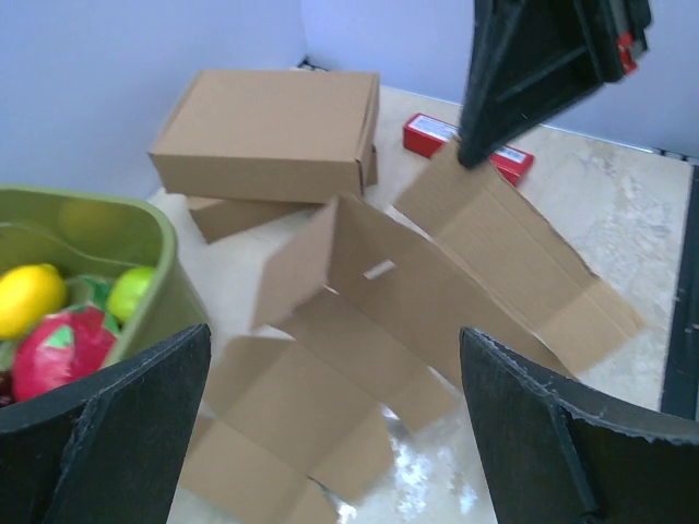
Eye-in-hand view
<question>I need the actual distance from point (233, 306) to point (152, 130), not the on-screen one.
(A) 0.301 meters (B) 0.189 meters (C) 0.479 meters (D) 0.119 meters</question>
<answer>(A) 0.301 meters</answer>
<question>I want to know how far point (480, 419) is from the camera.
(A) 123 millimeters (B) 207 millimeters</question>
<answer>(A) 123 millimeters</answer>
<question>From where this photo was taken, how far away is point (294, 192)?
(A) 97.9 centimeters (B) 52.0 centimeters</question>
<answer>(B) 52.0 centimeters</answer>
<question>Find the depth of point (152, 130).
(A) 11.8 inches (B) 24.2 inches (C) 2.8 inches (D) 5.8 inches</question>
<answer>(B) 24.2 inches</answer>
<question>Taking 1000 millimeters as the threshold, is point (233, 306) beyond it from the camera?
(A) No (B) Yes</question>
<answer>(A) No</answer>
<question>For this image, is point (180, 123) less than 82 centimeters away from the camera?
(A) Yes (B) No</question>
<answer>(A) Yes</answer>
